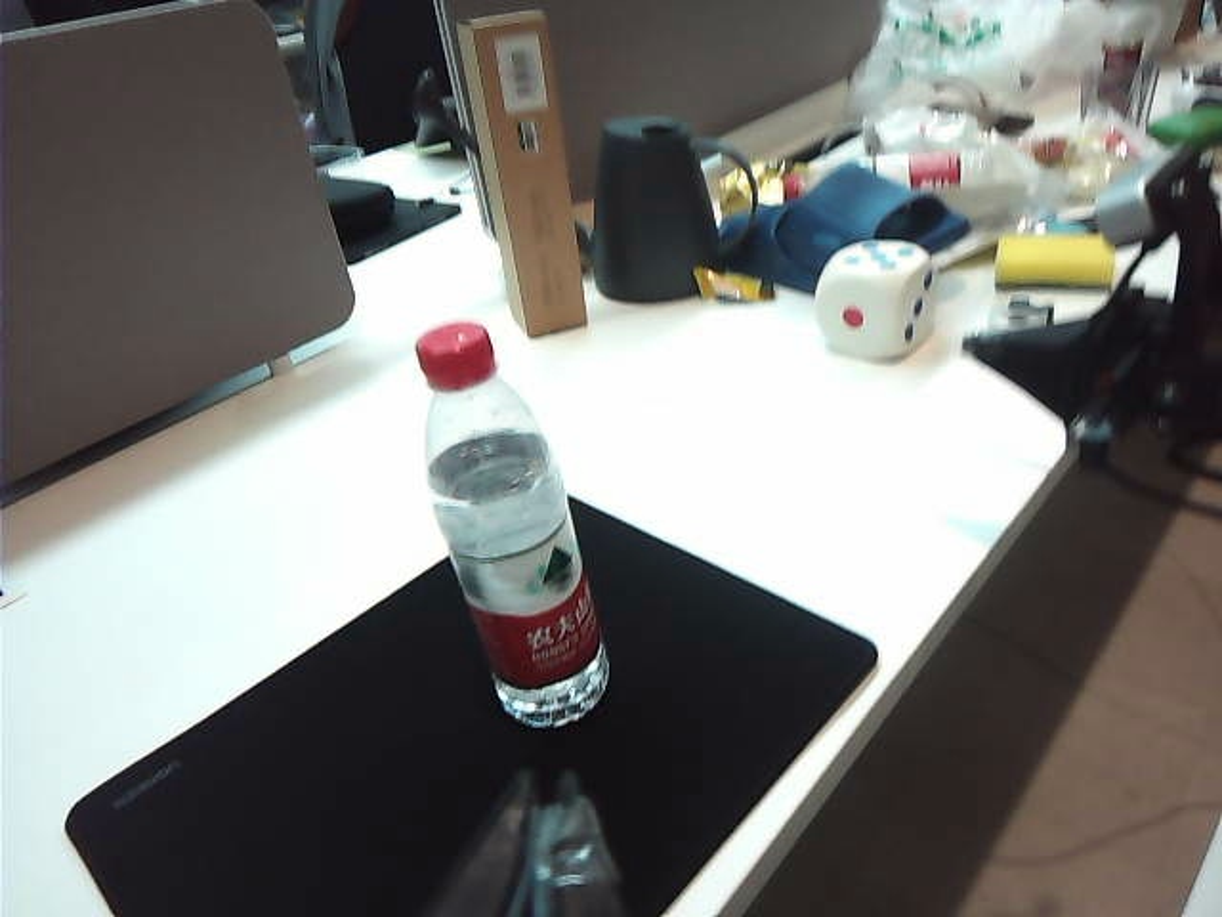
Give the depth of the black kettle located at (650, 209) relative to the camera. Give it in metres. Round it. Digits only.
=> 0.89
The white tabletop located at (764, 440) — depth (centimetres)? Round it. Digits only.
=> 68
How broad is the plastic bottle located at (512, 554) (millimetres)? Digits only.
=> 59
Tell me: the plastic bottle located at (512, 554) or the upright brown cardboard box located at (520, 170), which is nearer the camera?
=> plastic bottle
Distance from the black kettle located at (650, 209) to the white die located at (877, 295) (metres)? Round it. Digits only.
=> 0.27
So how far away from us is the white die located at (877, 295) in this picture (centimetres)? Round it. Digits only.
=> 72
